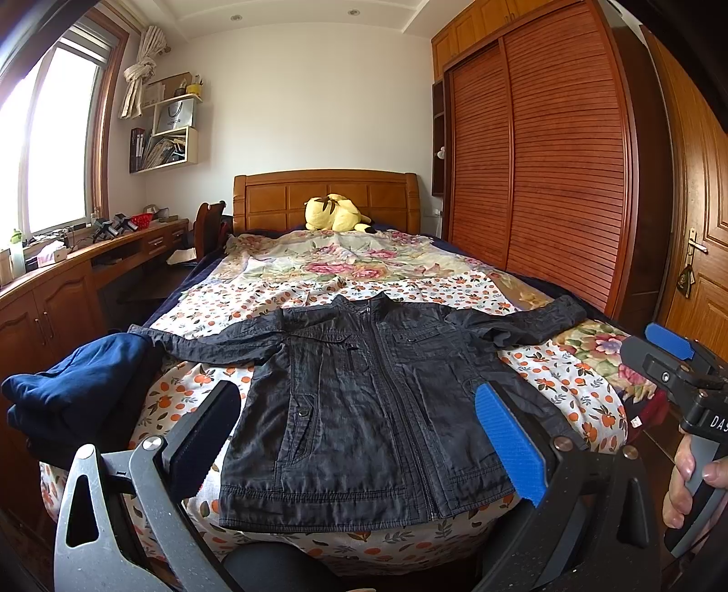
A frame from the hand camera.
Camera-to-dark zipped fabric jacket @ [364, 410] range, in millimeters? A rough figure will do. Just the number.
394
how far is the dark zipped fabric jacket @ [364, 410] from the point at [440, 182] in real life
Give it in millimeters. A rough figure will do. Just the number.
2079
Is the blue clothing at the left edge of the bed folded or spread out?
The blue clothing is folded.
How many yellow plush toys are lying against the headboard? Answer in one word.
One.
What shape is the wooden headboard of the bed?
The headboard is a wide rectangle with a gently curved top.
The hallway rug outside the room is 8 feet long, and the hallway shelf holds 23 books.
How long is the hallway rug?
The hallway rug is 8 feet long.
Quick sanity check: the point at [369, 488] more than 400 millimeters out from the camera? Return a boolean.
False
